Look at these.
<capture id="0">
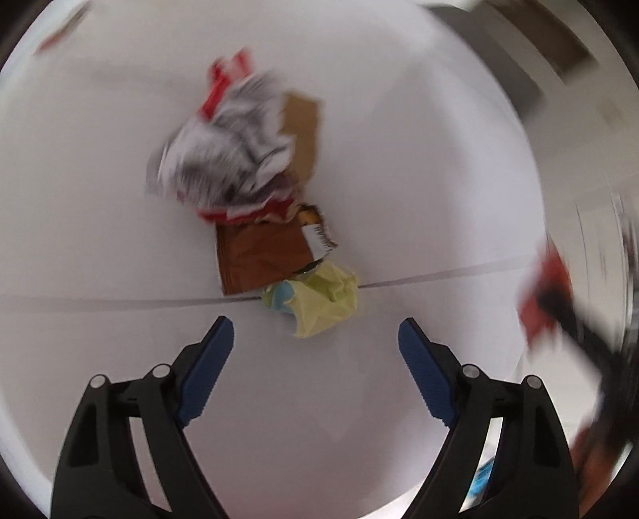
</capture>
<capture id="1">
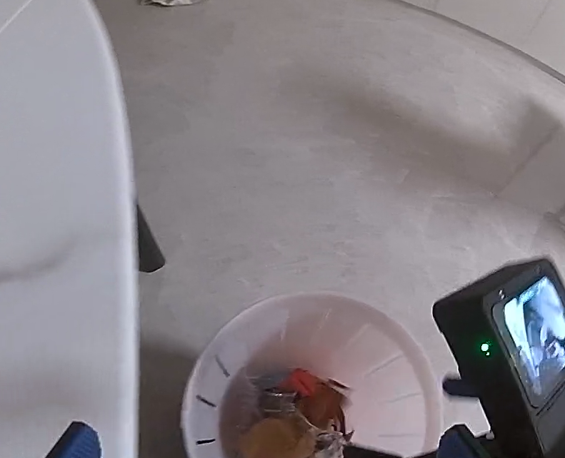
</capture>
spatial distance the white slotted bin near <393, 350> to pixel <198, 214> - 27.6 inches
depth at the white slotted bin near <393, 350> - 17.4 inches
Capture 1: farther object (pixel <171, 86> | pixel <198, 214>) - pixel <171, 86>
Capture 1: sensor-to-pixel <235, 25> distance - 55.2 inches
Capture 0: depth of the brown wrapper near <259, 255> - 5.0 inches
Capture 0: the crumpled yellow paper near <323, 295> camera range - 5.3 inches
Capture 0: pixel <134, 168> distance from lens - 5.0 inches
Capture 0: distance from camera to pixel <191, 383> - 2.6 inches
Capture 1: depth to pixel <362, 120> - 49.3 inches
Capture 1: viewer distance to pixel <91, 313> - 7.3 inches
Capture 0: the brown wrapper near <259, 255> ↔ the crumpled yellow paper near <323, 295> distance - 1.6 inches
